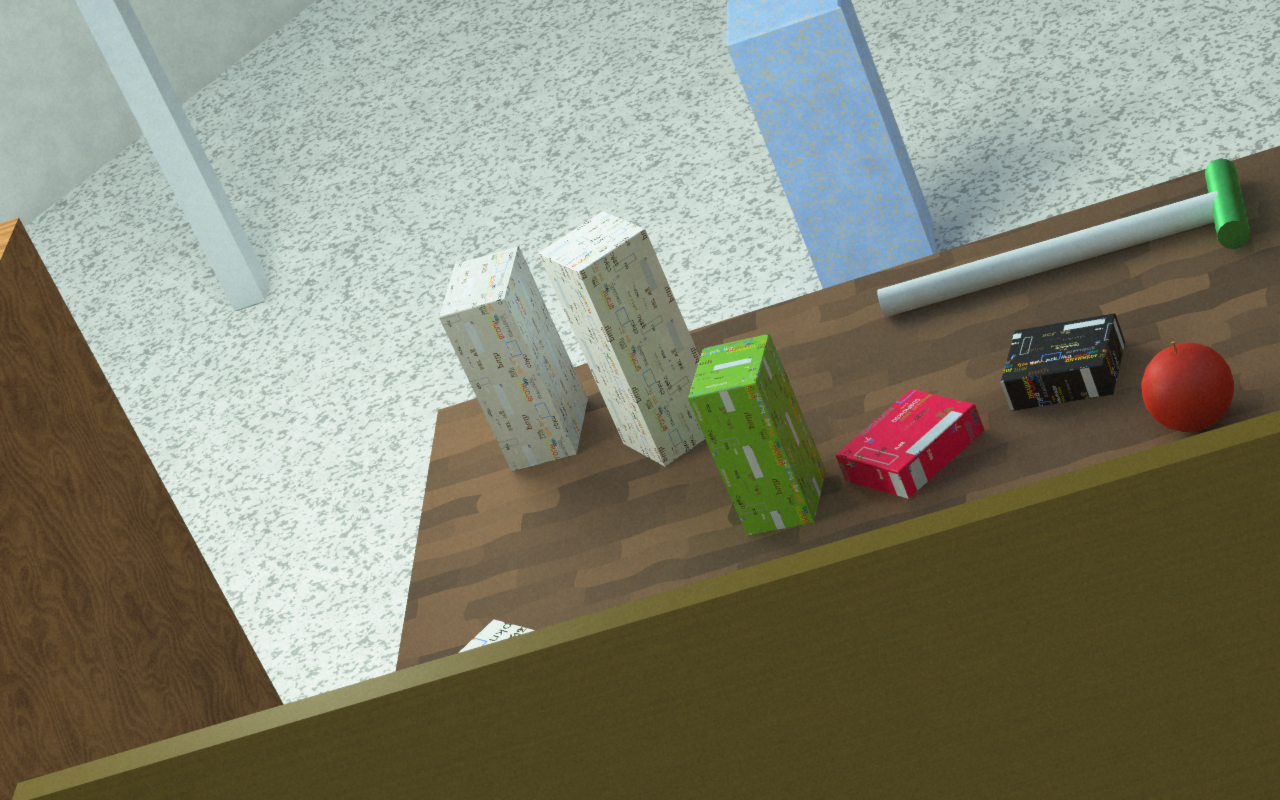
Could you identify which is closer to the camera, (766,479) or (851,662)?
(851,662)

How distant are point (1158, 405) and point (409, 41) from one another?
13.288 feet

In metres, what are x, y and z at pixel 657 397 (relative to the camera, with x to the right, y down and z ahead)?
(0.015, -0.002, 2.512)

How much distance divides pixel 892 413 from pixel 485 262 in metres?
0.401

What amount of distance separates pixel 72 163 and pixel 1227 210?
4025 mm

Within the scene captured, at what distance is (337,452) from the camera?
4796 mm

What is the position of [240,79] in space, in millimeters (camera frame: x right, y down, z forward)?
(-837, -672, 6332)

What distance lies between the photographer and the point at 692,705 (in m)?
1.674

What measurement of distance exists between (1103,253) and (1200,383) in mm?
321

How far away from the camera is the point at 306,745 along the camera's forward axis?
5.563ft

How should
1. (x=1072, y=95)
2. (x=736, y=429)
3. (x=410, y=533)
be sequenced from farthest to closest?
(x=1072, y=95), (x=410, y=533), (x=736, y=429)

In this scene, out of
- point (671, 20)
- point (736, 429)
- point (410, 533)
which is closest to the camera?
point (736, 429)

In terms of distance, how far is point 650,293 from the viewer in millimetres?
2481

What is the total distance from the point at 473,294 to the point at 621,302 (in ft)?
0.503

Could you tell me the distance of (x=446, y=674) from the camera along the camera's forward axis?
1.670 metres

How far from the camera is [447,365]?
16.095 ft

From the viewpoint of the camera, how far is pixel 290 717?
169.2 centimetres

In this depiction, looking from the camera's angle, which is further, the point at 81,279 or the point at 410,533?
the point at 81,279

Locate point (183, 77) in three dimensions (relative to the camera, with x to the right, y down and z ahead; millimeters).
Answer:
(-956, -676, 6331)

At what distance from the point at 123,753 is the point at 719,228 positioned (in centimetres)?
329.4

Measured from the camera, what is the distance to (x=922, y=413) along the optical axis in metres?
2.404

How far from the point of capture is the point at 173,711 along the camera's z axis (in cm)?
269.3

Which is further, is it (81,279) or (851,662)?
(81,279)
